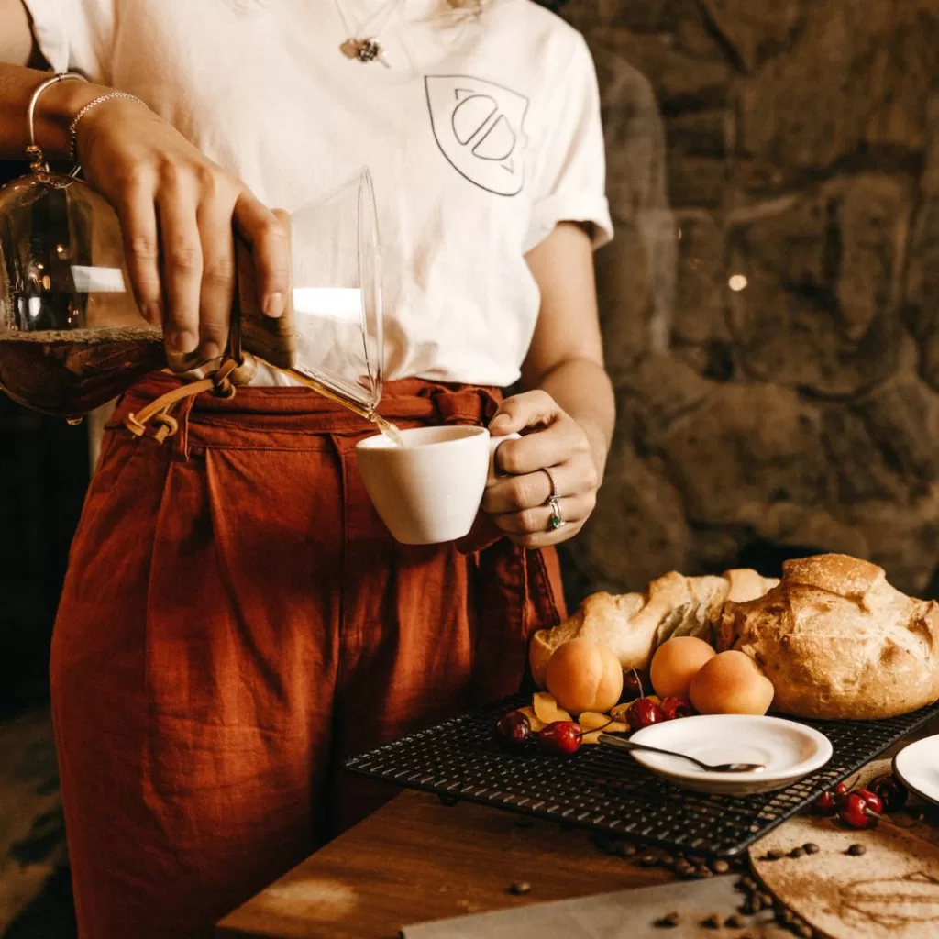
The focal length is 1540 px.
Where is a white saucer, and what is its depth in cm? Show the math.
Location: (734, 745)
Opposite edges: (634, 751), (831, 753)
Size in the image = sqrt((831 - 634)^2 + (753 - 751)^2) = 197 px
Physical size: about 13.4 cm
Distance = focal length * physical size / size in the image = 1540 * 13.4 / 197 = 104.8 cm
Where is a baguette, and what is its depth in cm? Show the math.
Location: (649, 617)
Opposite edges: (529, 653), (775, 579)
Size in the image = sqrt((775 - 529)^2 + (653 - 579)^2) = 257 px
Physical size: about 21.8 cm
Distance = focal length * physical size / size in the image = 1540 * 21.8 / 257 = 130.6 cm
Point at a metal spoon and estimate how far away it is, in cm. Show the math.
Location: (680, 756)
Opposite edges: (600, 739), (761, 771)
Size in the image = sqrt((761 - 600)^2 + (771 - 739)^2) = 164 px
Physical size: about 11.2 cm
Distance = focal length * physical size / size in the image = 1540 * 11.2 / 164 = 105.2 cm
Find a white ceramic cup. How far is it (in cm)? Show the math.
Location: (427, 480)
Opposite edges: (370, 498), (517, 437)
Size in the image = sqrt((517 - 370)^2 + (498 - 437)^2) = 159 px
Physical size: about 10.5 cm
Distance = focal length * physical size / size in the image = 1540 * 10.5 / 159 = 101.7 cm
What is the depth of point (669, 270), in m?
1.84
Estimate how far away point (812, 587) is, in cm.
123.6
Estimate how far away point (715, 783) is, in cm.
97.8
